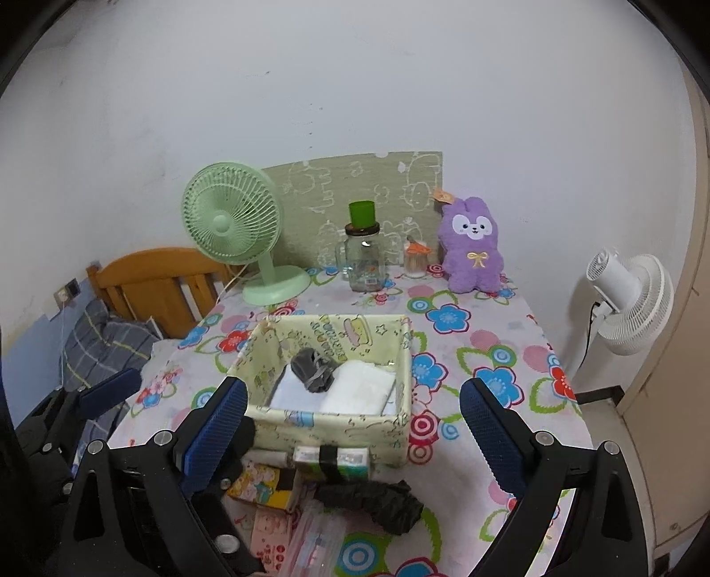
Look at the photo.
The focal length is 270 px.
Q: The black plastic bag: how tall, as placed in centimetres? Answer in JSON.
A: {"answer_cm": 4}
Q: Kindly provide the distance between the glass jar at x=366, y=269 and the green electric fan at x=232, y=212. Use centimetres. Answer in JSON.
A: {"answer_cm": 29}
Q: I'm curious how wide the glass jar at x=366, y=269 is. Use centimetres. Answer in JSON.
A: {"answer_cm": 7}
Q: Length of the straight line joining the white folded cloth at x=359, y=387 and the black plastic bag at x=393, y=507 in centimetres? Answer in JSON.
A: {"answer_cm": 15}
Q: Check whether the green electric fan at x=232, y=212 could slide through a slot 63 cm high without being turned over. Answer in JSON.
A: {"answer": true}
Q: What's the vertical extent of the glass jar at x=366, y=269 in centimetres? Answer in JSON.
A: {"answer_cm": 12}
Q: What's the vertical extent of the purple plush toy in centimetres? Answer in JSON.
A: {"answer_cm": 16}
